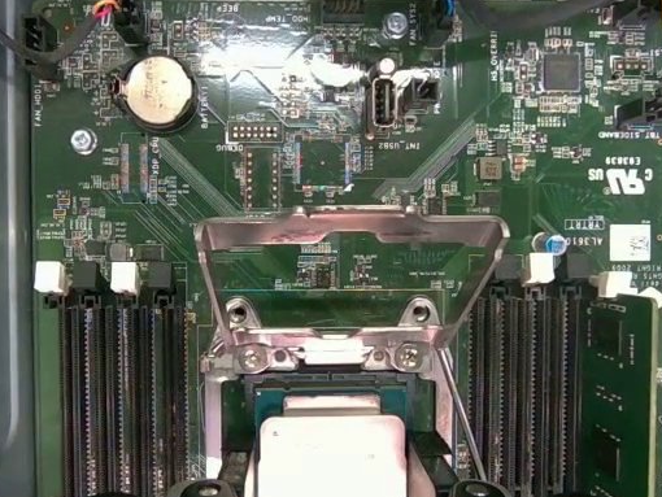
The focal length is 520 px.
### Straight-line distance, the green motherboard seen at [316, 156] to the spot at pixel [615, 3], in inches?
4.1 in.

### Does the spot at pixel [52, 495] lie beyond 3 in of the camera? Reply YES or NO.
YES.

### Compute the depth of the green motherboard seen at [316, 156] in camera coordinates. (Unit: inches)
6.2 in.

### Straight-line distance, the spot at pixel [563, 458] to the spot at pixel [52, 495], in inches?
6.2 in.

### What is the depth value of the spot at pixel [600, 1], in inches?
6.2 in.

